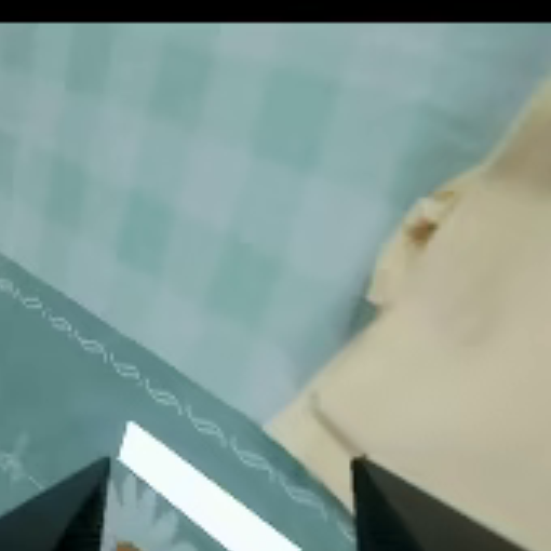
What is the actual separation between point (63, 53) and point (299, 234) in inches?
7.96

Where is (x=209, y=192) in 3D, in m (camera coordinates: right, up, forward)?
(-0.032, 0.040, 0.360)

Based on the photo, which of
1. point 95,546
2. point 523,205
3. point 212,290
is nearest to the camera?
point 95,546

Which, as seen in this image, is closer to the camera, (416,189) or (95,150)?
(416,189)

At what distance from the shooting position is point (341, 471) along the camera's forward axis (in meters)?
0.301

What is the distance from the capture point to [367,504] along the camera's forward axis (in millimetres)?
178

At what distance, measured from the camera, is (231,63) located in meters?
0.348

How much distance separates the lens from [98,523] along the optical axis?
176 millimetres

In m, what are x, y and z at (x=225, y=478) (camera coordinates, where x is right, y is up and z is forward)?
(-0.025, -0.101, 0.362)

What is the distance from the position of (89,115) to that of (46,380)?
0.540 ft

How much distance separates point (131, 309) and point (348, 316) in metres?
0.144

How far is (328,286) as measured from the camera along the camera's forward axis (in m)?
0.316

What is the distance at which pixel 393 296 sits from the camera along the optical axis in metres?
0.288

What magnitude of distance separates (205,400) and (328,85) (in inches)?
6.31

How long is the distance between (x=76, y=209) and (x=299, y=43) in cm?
17.6

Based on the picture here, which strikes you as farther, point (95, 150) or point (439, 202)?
point (95, 150)

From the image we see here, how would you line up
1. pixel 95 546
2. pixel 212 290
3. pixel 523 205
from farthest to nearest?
pixel 212 290
pixel 523 205
pixel 95 546

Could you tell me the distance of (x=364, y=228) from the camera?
303 mm

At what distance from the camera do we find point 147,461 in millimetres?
400

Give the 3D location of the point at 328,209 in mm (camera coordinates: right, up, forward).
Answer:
(22, 27, 315)

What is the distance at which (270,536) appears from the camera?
34.4cm

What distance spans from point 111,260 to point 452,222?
0.208 metres

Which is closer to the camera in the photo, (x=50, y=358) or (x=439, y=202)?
(x=439, y=202)
